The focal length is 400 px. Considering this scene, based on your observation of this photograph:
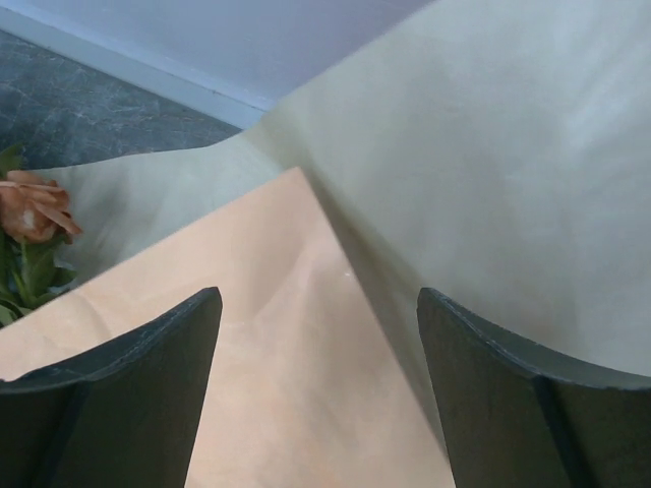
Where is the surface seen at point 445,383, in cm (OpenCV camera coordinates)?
(3.6, 4.2, 11.9)

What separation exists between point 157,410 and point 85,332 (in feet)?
0.50

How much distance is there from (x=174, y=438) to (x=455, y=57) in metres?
0.18

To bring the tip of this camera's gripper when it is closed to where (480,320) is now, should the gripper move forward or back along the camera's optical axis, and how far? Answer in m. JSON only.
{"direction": "back", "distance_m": 0.039}

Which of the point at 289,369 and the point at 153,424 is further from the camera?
the point at 289,369

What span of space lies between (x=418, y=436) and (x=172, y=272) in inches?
5.99

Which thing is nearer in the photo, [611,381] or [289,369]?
[611,381]

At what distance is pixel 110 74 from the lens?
1.067 ft

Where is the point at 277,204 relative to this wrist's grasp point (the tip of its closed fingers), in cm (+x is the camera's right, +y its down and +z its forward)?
(-2.3, -4.2, 6.2)

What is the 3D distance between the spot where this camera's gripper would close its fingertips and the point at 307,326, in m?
0.06

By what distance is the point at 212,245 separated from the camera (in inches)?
8.41

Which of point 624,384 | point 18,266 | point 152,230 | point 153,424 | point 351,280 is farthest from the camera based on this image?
point 152,230

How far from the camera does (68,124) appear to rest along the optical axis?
1.026 ft

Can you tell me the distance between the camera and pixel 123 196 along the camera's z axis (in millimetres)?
289

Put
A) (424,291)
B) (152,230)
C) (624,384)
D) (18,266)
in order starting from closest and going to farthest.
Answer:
1. (624,384)
2. (424,291)
3. (18,266)
4. (152,230)

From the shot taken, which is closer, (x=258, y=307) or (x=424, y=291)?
(x=424, y=291)

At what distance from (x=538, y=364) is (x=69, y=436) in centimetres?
8.5

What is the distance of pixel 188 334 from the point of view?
0.380 ft

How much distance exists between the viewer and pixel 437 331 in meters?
0.13

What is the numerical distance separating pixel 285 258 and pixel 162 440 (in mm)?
121

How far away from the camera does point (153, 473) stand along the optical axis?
9.1 cm

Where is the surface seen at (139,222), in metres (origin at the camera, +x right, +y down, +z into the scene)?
(-0.132, -0.016, 0.283)

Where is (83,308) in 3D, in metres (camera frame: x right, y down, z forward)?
(-0.132, 0.035, 0.218)

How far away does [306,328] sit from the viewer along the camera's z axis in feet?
0.67

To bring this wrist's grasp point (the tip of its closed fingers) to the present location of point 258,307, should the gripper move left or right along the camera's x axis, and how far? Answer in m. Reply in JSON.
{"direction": "left", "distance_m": 0.032}

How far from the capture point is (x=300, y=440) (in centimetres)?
20.9
